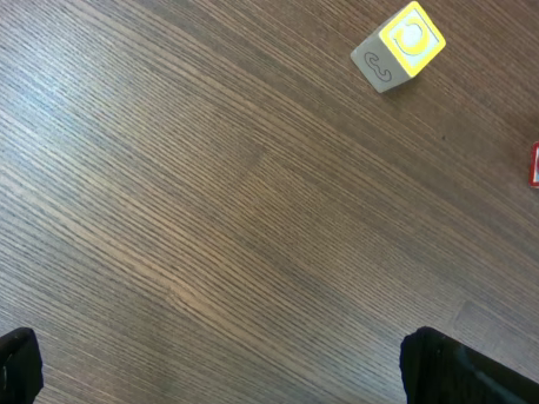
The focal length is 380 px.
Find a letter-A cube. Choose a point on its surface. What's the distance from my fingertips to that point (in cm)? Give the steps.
Where the fingertips would meet: at (225, 348), depth ≈ 9.5 cm
Letter-A cube: at (406, 41), depth ≈ 19.8 cm
Forward = object depth − fingertip depth = 19.8 − 9.5 = 10.3 cm
Right of the fingertips ≈ 9.4 cm
Down from the fingertips ≈ -12.3 cm
Total distance = √(forward² + right² + down²) = √(10.3² + 9.4² + (-12.3)²) = 18.6 cm
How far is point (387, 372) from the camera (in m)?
0.23
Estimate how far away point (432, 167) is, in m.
0.24
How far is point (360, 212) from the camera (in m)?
0.23
